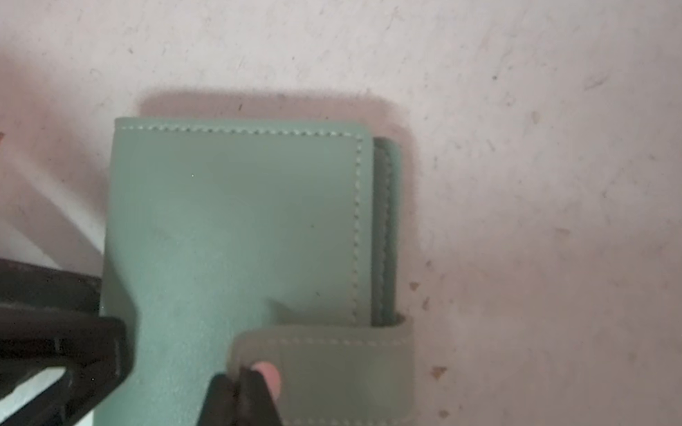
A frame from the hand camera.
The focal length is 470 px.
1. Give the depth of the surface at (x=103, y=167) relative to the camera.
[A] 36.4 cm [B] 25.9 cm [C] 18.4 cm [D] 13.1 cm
[D] 13.1 cm
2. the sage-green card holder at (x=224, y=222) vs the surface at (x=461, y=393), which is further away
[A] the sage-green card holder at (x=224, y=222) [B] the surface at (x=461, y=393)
[B] the surface at (x=461, y=393)
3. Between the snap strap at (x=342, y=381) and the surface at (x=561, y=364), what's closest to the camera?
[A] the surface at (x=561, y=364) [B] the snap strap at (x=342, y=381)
[B] the snap strap at (x=342, y=381)
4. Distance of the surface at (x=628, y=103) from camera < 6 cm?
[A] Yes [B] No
[B] No
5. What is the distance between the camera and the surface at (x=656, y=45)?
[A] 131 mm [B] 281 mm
[A] 131 mm
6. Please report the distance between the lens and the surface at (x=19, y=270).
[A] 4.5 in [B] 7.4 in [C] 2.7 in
[A] 4.5 in
